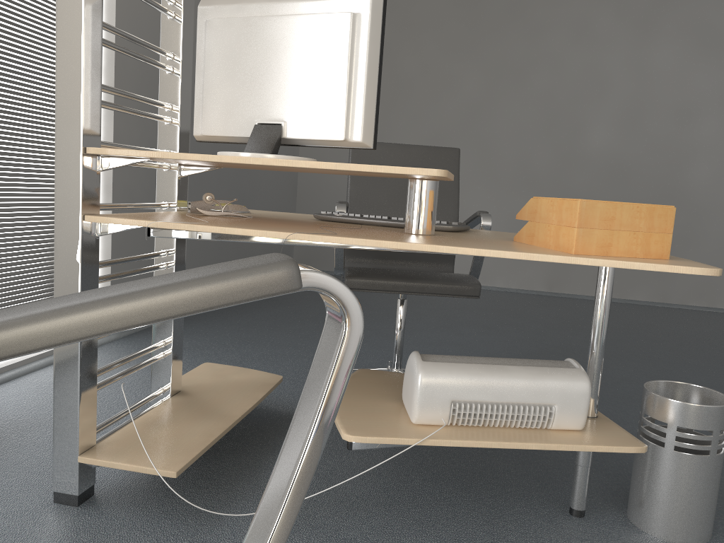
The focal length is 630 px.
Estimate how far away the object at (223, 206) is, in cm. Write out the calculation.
Edge pixels: (191, 202), (250, 216)
True size ≈ 17.5 cm
Apparent size = √((250 − 191)² + (216 − 202)²) = 61 px
Depth = focal length × true size / apparent size = 630 × 17.5 / 61 = 180.7 cm
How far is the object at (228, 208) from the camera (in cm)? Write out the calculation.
Edge pixels: (211, 208), (249, 212)
True size ≈ 12.6 cm
Apparent size = √((249 − 211)² + (212 − 208)²) = 38 px
Depth = focal length × true size / apparent size = 630 × 12.6 / 38 = 208.9 cm
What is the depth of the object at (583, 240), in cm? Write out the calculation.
Edge pixels: (516, 234), (670, 248)
True size ≈ 36.6 cm
Apparent size = √((670 − 516)² + (248 − 234)²) = 155 px
Depth = focal length × true size / apparent size = 630 × 36.6 / 155 = 148.8 cm
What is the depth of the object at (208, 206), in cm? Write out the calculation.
Edge pixels: (187, 205), (227, 203)
True size ≈ 12.0 cm
Apparent size = √((227 − 187)² + (205 − 203)²) = 40 px
Depth = focal length × true size / apparent size = 630 × 12.0 / 40 = 189.0 cm
